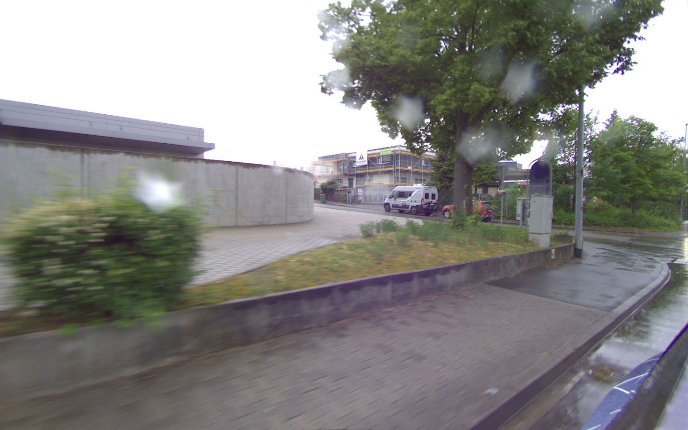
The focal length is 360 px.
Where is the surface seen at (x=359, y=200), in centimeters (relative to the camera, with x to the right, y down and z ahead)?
(272, -131, 4718)

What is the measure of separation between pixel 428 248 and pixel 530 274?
92.8 inches

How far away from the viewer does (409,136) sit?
1565 cm

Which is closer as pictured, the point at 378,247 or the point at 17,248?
the point at 17,248

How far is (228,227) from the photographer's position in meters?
12.6

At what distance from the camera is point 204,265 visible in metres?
5.44

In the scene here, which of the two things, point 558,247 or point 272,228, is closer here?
point 558,247

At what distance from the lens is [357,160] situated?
52932 millimetres

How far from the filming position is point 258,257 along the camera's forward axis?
6.27 m

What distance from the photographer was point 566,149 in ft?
89.9

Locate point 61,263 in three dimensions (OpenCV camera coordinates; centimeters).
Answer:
(-197, 36, 252)

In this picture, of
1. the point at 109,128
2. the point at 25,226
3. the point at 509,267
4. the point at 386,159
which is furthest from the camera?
the point at 386,159

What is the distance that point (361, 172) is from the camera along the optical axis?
5339 centimetres

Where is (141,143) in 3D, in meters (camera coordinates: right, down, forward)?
(-19.07, -6.21, 34.32)

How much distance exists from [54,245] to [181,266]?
9.65ft

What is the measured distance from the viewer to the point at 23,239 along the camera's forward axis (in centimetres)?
249

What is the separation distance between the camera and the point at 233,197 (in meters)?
13.9

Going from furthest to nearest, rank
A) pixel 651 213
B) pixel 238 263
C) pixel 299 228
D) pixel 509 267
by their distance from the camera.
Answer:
pixel 651 213 → pixel 299 228 → pixel 509 267 → pixel 238 263

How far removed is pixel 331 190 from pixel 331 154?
9259 mm

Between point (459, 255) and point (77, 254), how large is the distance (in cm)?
582

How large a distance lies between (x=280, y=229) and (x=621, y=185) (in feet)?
86.7

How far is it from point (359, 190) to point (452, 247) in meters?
40.2

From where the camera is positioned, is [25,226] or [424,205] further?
[424,205]
